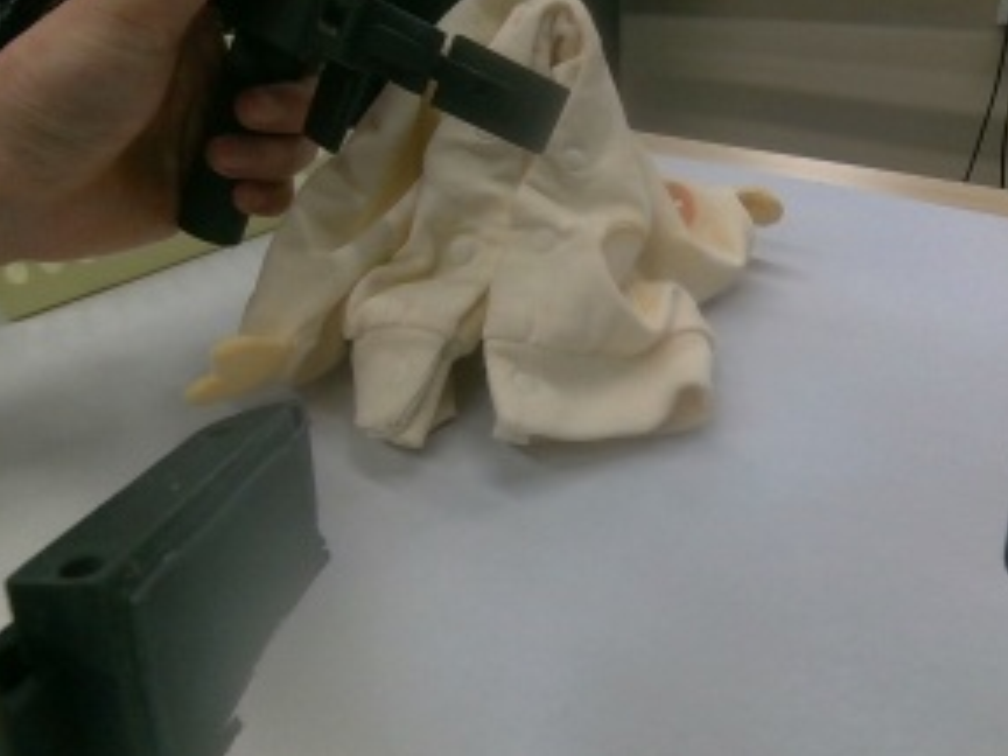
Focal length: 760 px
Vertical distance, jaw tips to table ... 4 inches
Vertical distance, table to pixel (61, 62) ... 5 inches
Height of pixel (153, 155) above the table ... 3 inches
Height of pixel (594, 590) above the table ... 0 inches
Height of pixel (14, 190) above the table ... 4 inches
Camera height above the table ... 6 inches
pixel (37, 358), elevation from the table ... 0 inches
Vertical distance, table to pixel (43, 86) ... 5 inches
